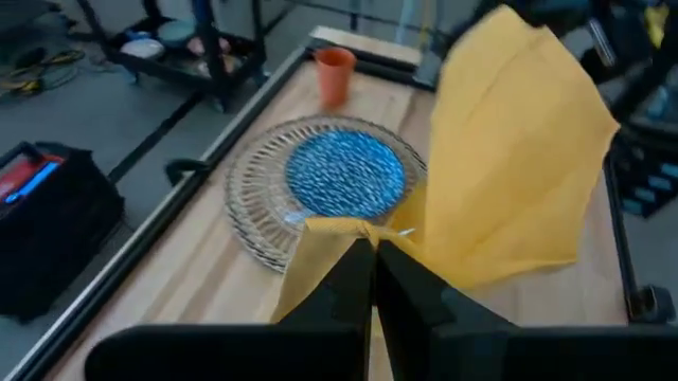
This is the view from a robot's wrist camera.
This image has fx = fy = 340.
- the spot at pixel x=620, y=161 vs the spot at pixel x=412, y=293 depth delta: 28.9 inches
- the spot at pixel x=104, y=164 vs the spot at pixel x=433, y=315 depth delta: 66.5 inches
- the spot at pixel x=61, y=84 vs the spot at pixel x=2, y=189 depth delta: 38.3 inches
